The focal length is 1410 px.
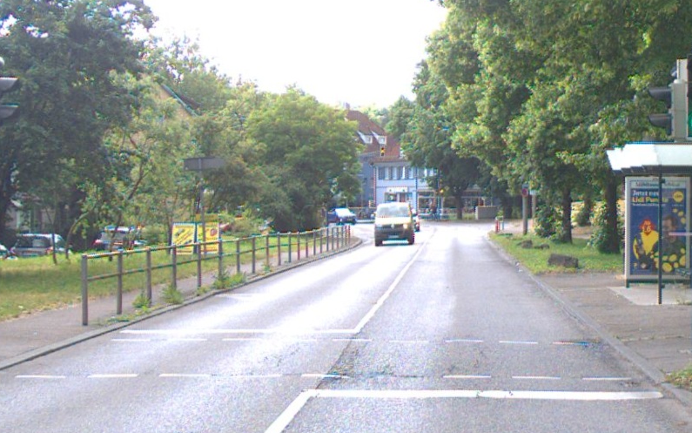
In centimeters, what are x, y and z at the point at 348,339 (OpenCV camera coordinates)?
(4, 153, 1853)

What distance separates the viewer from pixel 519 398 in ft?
40.8

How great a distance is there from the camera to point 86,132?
30233 mm

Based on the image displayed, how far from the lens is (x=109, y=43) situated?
29.9 metres

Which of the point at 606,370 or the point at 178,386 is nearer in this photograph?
the point at 178,386

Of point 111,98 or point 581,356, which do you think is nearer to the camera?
point 581,356

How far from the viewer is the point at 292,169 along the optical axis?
2956 inches

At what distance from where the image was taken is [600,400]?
40.3 ft

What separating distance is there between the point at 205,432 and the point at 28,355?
6.17 meters

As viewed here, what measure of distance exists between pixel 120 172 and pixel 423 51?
93.7 feet

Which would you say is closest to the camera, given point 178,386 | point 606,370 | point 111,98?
point 178,386

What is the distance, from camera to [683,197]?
28.3m

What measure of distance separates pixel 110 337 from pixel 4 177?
555 inches

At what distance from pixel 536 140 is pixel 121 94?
1415cm

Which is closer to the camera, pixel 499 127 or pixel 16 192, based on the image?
pixel 16 192

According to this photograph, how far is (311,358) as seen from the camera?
53.3ft

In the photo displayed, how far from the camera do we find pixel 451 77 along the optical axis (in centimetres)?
5799

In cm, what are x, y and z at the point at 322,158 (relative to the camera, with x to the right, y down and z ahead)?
(-120, -289, 7501)

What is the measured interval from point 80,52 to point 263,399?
18488 mm

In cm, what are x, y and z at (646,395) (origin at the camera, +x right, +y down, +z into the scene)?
(272, 155, 1258)

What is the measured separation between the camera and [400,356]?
16.1 meters

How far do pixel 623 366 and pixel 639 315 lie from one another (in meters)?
7.05

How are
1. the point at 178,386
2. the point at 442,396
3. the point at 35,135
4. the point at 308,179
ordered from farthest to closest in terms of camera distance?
the point at 308,179, the point at 35,135, the point at 178,386, the point at 442,396
